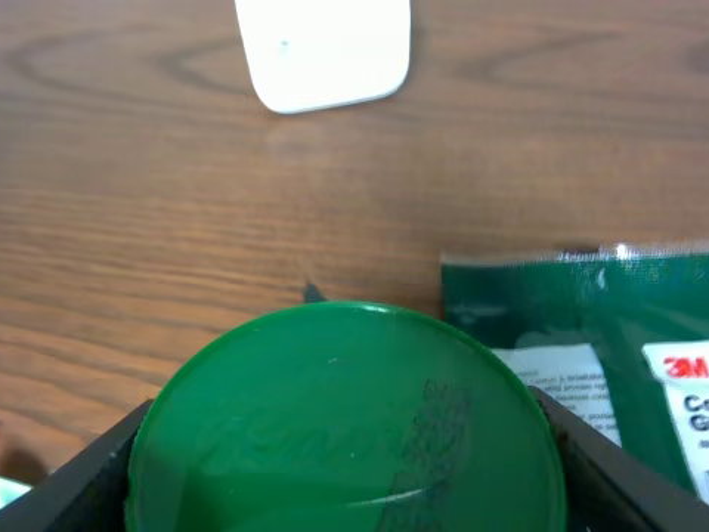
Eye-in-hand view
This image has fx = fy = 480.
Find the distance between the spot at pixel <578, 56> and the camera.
Roughly 12 inches.
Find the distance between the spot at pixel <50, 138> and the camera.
Roughly 11 inches.
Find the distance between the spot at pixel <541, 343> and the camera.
Roughly 8 inches.
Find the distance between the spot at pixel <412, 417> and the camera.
Roughly 3 inches.
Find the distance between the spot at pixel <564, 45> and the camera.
Roughly 12 inches.
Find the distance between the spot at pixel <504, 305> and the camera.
Roughly 8 inches.
